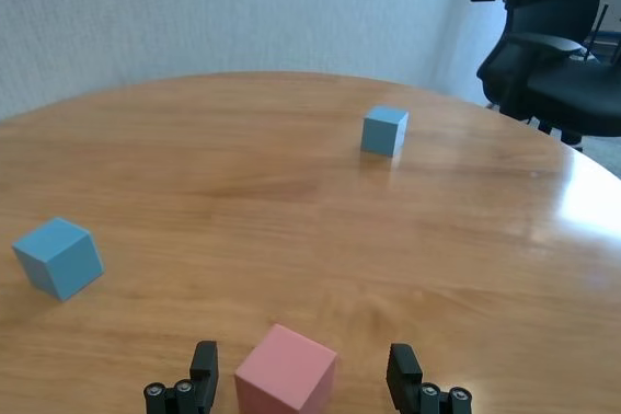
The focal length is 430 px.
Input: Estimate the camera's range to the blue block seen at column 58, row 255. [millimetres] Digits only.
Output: 226
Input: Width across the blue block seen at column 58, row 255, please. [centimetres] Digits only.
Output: 4.1
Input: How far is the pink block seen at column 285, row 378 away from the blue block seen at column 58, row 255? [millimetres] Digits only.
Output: 141
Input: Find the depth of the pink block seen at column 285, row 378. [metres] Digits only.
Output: 0.164
